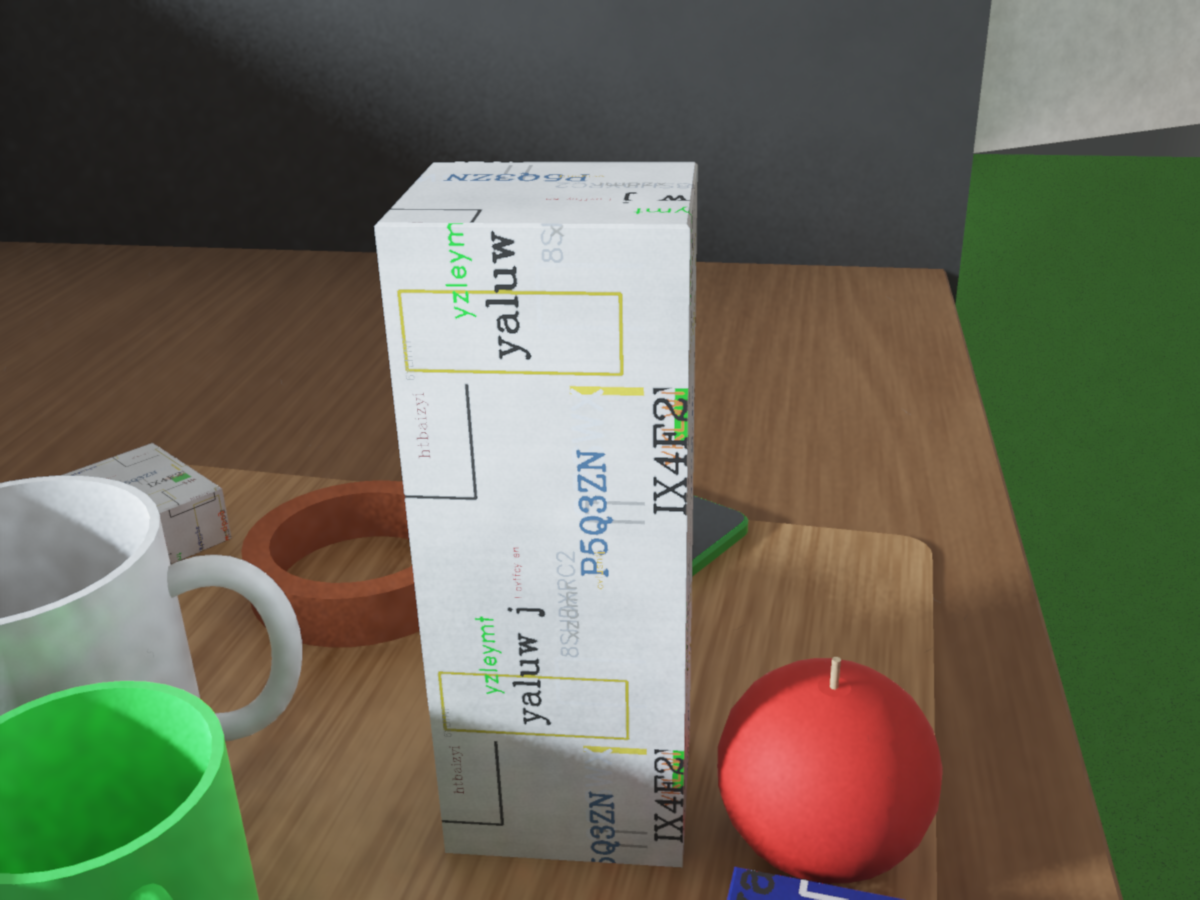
i need the depth for the surface at (896, 725)
Options: 75.8 cm | 35.2 cm | 16.3 cm | 7.6 cm
Answer: 35.2 cm
i need the depth for the surface at (665, 306)
Options: 17.7 cm | 29.5 cm
Answer: 29.5 cm
i need the depth for the box at pixel (550, 495)
Options: 32.3 cm | 20.7 cm | 50.3 cm
Answer: 32.3 cm
i need the depth for the surface at (91, 601)
Options: 34.1 cm | 77.0 cm | 51.2 cm
Answer: 34.1 cm
